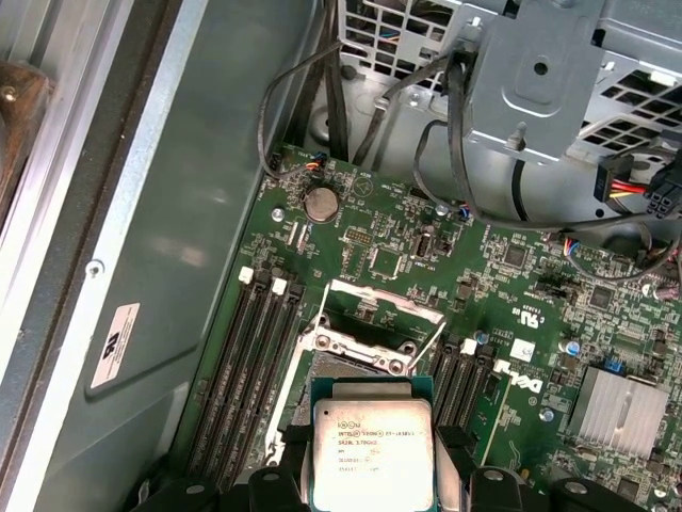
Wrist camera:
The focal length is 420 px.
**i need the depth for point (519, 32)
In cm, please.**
It's 18 cm away.

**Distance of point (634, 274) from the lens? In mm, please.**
248 mm or so.

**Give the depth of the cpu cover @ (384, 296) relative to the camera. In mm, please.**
Close to 259 mm.

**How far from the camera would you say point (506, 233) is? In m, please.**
Somewhere near 0.26 m.

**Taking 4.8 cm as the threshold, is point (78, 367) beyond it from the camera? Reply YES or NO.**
YES

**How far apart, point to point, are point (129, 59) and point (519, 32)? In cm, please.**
roughly 15 cm

